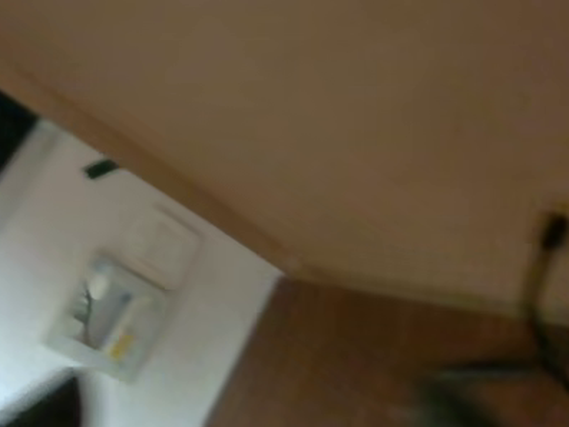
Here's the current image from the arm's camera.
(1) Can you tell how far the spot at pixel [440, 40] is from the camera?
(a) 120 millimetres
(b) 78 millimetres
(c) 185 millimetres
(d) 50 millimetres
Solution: (c) 185 millimetres
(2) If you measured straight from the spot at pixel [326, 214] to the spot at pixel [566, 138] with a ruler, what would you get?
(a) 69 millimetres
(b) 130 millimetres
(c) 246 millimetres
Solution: (c) 246 millimetres
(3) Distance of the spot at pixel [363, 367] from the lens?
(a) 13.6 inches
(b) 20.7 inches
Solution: (b) 20.7 inches
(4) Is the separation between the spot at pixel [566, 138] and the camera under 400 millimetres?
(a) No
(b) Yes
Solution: (b) Yes
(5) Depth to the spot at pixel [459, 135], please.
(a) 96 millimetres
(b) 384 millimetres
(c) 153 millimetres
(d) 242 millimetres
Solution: (d) 242 millimetres
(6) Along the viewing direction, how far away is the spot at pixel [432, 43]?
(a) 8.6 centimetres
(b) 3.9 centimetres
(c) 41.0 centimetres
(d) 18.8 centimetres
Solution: (d) 18.8 centimetres
